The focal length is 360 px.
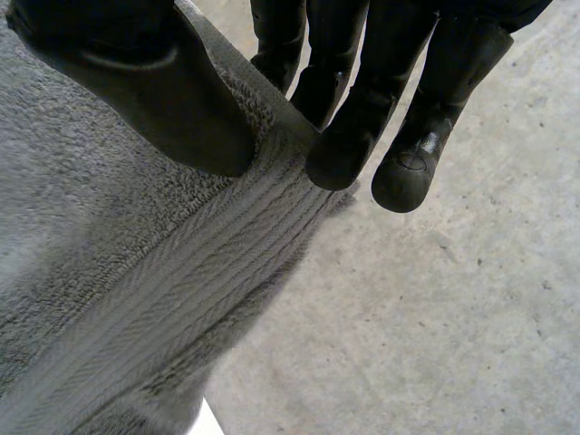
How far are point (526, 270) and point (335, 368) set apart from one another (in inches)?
15.17

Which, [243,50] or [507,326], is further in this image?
[243,50]

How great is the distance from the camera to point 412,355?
0.648 metres

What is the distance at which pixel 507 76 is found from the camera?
0.678 metres

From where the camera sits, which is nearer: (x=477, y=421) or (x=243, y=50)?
(x=477, y=421)

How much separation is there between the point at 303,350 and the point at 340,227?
0.252 metres

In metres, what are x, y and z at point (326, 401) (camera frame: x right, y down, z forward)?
(0.076, 0.354, 0.674)

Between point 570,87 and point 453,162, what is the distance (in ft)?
0.798

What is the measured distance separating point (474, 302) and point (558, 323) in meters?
0.132

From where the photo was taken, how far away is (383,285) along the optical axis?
68.1cm

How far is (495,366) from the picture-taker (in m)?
0.612

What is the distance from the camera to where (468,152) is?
2.218ft

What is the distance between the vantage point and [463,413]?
2.009ft

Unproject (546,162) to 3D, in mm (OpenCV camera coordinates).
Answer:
(469, -94, 640)

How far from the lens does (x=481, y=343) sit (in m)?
0.623

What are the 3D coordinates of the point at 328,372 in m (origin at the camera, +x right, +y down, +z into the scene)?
(0.080, 0.303, 0.681)

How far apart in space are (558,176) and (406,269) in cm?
31.4

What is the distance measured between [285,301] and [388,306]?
0.200 meters

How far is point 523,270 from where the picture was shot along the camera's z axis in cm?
62.3

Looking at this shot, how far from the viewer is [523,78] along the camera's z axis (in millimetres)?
671
